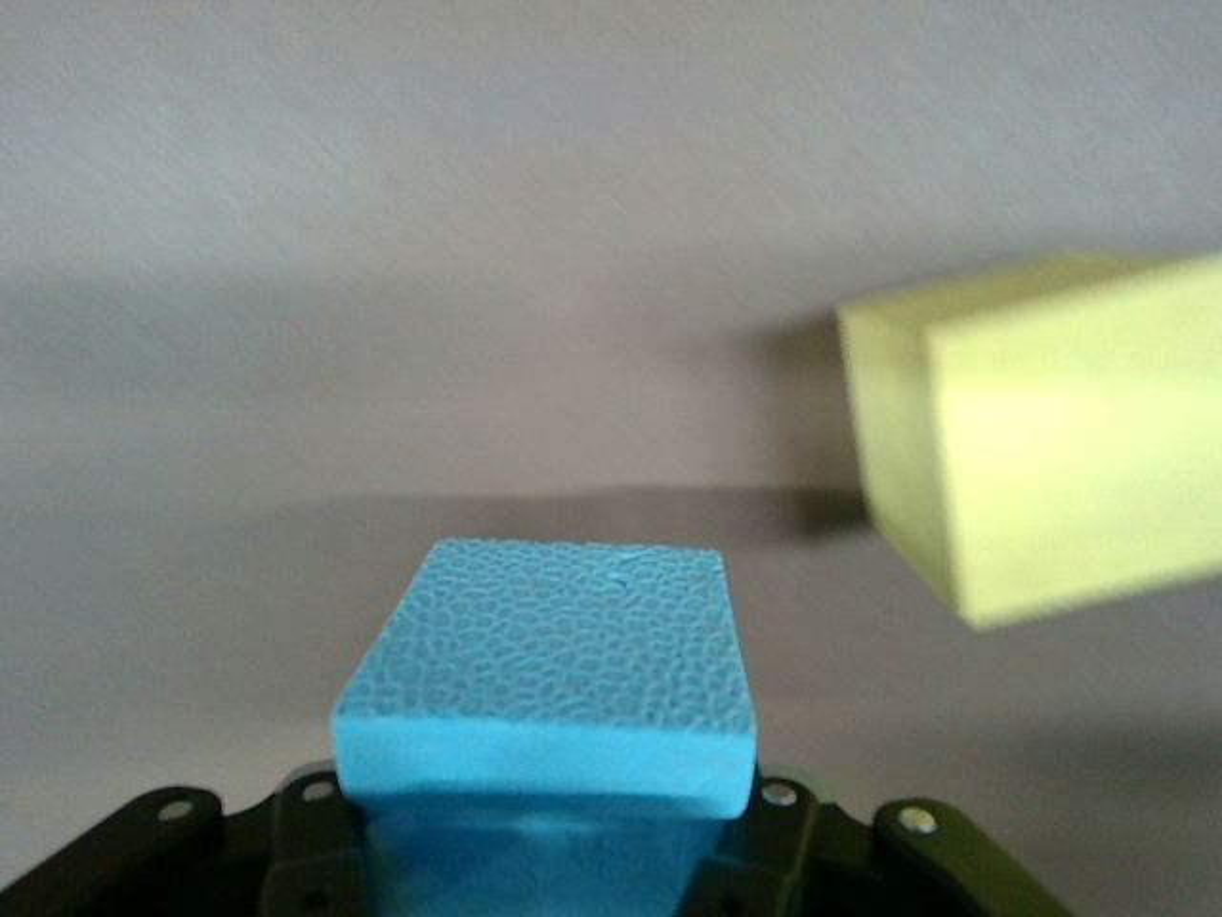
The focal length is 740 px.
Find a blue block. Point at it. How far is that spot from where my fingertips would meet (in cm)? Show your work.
Where the fingertips would meet: at (570, 746), depth ≈ 16.4 cm
Blue block: at (541, 679), depth ≈ 11.2 cm
Forward = object depth - fingertip depth = 11.2 - 16.4 = -5.2 cm
Right of the fingertips ≈ -0.1 cm
Down from the fingertips ≈ -3.0 cm
Straight-line distance = √(forward² + right² + down²) = √((-5.2)² + (-0.1)² + (-3.0)²) = 6.0 cm
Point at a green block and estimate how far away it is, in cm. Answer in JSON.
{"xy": [1037, 402], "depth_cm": 13.7}
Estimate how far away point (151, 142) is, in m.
0.181
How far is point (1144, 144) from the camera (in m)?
0.181
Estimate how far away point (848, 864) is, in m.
0.105
